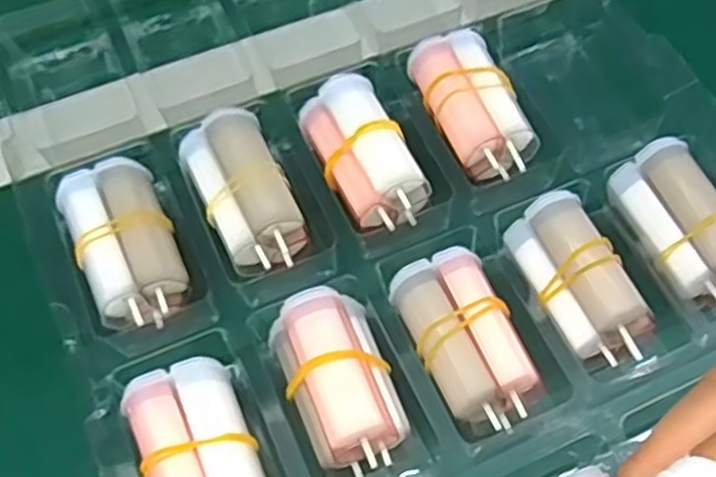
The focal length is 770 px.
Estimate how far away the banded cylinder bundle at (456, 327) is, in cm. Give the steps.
Edges: (421, 259), (510, 430)
True size ~ 7.3 cm
Apparent size = sqrt((510 - 421)**2 + (430 - 259)**2) = 193 px
Distance = focal length * true size / apparent size = 770 * 7.3 / 193 = 29.1 cm
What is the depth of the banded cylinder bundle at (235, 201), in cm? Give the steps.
Edges: (213, 112), (290, 268)
True size ~ 7.2 cm
Apparent size = sqrt((290 - 213)**2 + (268 - 112)**2) = 174 px
Distance = focal length * true size / apparent size = 770 * 7.2 / 174 = 31.9 cm
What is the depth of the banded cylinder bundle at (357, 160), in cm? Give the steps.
Edges: (333, 75), (411, 225)
True size ~ 7.2 cm
Apparent size = sqrt((411 - 333)**2 + (225 - 75)**2) = 169 px
Distance = focal length * true size / apparent size = 770 * 7.2 / 169 = 32.8 cm
